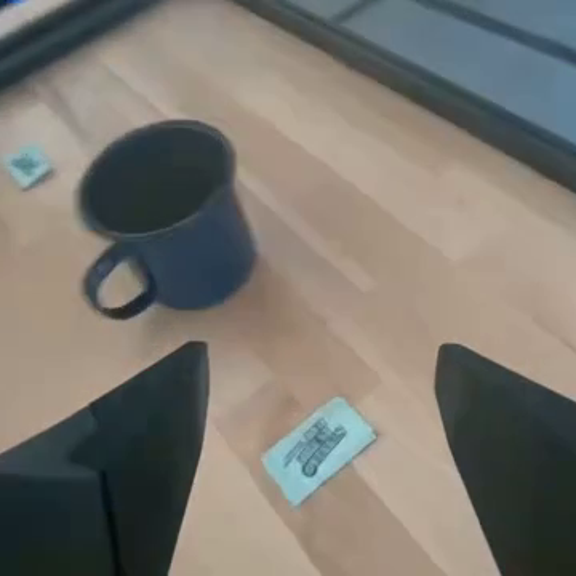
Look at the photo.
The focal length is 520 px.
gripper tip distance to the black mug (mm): 297
